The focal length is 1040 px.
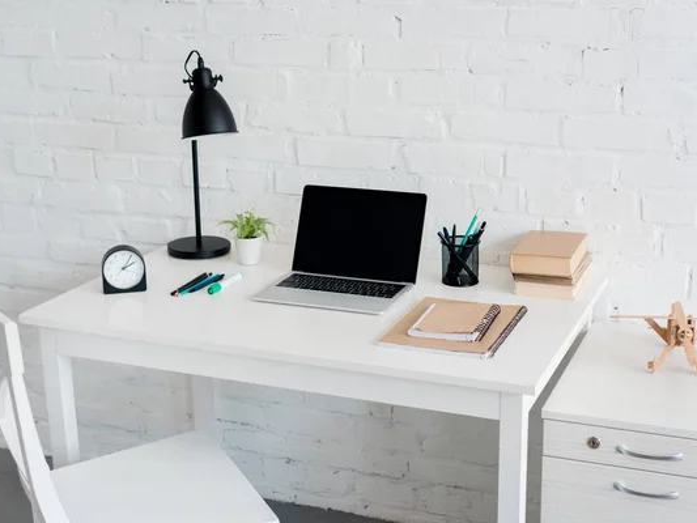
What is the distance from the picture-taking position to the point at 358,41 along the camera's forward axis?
239 centimetres

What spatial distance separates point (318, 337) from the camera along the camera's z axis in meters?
1.94

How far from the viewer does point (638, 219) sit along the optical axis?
2.26 m

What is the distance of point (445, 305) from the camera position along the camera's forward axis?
2075mm

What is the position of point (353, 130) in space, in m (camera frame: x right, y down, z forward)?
(0.01, -0.31, 2.45)

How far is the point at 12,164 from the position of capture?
9.39 ft

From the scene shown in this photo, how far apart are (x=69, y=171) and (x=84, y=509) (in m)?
1.13

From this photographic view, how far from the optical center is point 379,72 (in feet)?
7.84

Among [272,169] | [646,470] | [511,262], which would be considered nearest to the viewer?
[646,470]

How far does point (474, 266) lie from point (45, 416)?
1502 mm

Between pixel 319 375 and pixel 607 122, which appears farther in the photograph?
pixel 607 122

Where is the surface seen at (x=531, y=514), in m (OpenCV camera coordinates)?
(0.45, 0.62, 2.57)

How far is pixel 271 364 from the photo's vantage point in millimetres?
1915

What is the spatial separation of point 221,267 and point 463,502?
86cm

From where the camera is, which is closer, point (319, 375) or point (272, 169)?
point (319, 375)

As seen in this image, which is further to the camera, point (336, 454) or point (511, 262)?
point (336, 454)

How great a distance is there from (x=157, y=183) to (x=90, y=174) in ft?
0.67

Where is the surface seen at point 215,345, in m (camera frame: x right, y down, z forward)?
(-0.25, 0.16, 1.93)

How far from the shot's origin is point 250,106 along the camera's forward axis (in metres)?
2.54

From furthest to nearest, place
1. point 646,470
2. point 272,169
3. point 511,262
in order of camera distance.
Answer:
point 272,169, point 511,262, point 646,470

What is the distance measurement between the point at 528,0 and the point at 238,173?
2.73ft

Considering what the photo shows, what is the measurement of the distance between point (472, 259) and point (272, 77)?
68 centimetres

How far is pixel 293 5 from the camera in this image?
2.43 m
